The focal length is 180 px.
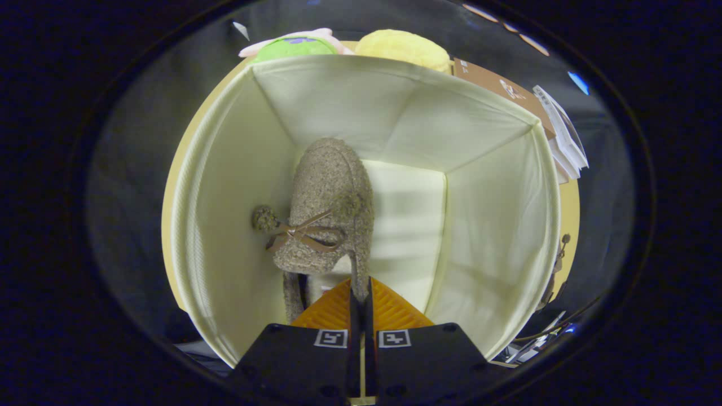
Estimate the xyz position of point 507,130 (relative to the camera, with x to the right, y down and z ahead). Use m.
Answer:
(0.116, -0.075, 0.103)

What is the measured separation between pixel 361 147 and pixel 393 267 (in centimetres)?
16.5

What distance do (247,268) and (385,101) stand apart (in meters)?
0.174

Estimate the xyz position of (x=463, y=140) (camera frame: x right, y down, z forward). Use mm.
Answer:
(89, -74, 141)

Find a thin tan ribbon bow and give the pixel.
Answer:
(302,233)

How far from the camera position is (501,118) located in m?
0.093

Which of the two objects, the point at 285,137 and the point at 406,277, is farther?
the point at 406,277

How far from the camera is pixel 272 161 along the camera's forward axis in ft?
0.469

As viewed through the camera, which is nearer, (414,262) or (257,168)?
(257,168)

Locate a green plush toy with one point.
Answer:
(290, 48)

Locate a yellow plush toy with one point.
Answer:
(403, 48)

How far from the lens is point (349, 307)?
0.094 meters

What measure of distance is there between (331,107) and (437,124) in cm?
8.7

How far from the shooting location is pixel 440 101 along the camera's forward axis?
100 millimetres

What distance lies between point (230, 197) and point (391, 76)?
0.131 m

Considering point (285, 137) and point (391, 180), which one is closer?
point (285, 137)

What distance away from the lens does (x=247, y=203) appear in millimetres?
112

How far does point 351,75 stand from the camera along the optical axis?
8.7 centimetres

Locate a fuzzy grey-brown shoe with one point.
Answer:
(330, 211)

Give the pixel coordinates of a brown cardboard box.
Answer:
(496, 84)

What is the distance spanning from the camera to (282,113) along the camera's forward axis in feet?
0.419

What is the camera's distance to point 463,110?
0.102 meters

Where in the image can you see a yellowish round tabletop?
(571, 208)
